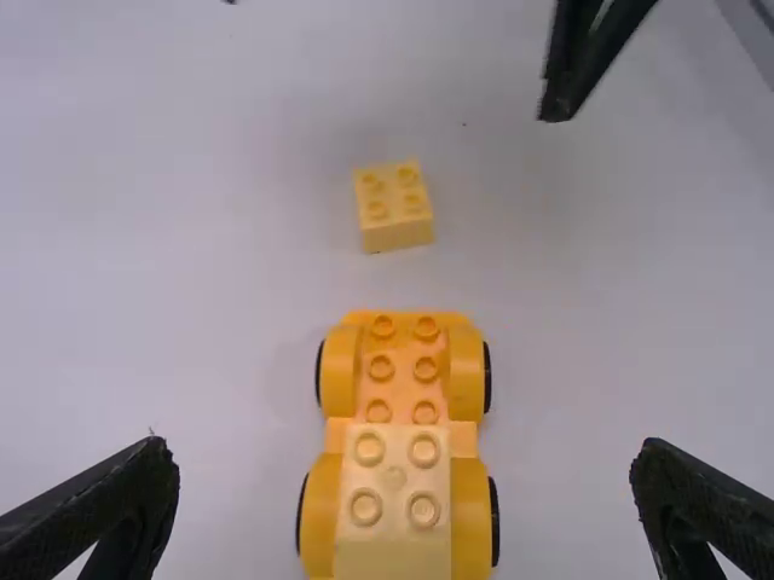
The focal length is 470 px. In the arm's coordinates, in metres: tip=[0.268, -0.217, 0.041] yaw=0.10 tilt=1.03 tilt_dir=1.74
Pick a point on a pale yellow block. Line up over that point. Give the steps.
Pale yellow block: pixel (393, 526)
Where the gripper would land: (416, 500)
Gap right in the image: about -0.007 m
Gap up in the image: about -0.006 m
Image right, in the arm's axes = (cos(yaw), sin(yaw)) = (cos(0.10), sin(0.10)) = (0.995, 0.100)
Image up, in the arm's axes = (-sin(yaw), cos(yaw)) = (-0.100, 0.995)
Move = gap right * image right + gap up * image up = -0.007 * (0.995, 0.100) + (-0.006) * (-0.100, 0.995) = (-0.006, -0.007) m
Goal = tip + move = (0.268, -0.217) + (-0.006, -0.007) = (0.262, -0.224) m
Length of the move = sqrt((-0.006)^2 + (-0.007)^2) = 0.009 m
Lined up to begin with (within 0.02 m)? 0.009 < 0.02, so yes
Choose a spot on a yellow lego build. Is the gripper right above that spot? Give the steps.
Yellow lego build: pixel (393, 202)
Where the gripper would land: (416, 500)
Gap right in the image: about -0.009 m
Gap up in the image: about 0.125 m
Image right, in the arm's axes = (cos(yaw), sin(yaw)) = (cos(0.10), sin(0.10)) = (0.995, 0.100)
Image up, in the arm's axes = (-sin(yaw), cos(yaw)) = (-0.100, 0.995)
Move = gap right * image right + gap up * image up = -0.009 * (0.995, 0.100) + 0.125 * (-0.100, 0.995) = (-0.021, 0.123) m
Goal = tip + move = (0.268, -0.217) + (-0.021, 0.123) = (0.247, -0.094) m
Length of the move = sqrt((-0.021)^2 + 0.123^2) = 0.125 m
Lined up (within 0.02 m)? 0.125 >= 0.02, so no
